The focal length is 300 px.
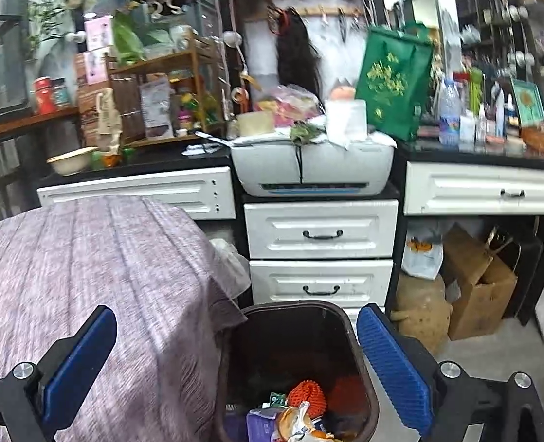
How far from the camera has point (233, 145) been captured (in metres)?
0.75

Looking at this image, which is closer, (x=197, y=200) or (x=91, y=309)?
(x=91, y=309)

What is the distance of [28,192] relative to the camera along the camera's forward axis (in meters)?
1.29

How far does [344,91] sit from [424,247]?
2.074ft

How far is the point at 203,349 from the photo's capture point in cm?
30.8

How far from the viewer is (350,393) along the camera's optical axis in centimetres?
40.2

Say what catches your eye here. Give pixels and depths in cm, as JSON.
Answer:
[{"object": "dark brown plastic bin", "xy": [364, 390], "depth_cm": 34.7}]

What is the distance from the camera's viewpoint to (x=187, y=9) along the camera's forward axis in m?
0.91

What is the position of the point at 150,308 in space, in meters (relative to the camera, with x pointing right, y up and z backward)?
(-0.123, -0.090, -0.279)

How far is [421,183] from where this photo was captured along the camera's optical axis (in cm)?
74.4

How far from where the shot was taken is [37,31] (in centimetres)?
90.9

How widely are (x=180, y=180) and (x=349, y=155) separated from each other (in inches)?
17.94

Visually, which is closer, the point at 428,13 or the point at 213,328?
the point at 213,328

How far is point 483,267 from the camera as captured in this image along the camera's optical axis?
86.5 centimetres

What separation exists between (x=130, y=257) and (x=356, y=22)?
1096 millimetres

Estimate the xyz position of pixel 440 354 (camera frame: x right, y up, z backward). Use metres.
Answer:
(0.658, -0.498, -0.933)

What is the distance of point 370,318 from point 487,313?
1200 mm

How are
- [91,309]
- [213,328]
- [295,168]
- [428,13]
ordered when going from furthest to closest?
[428,13]
[295,168]
[213,328]
[91,309]
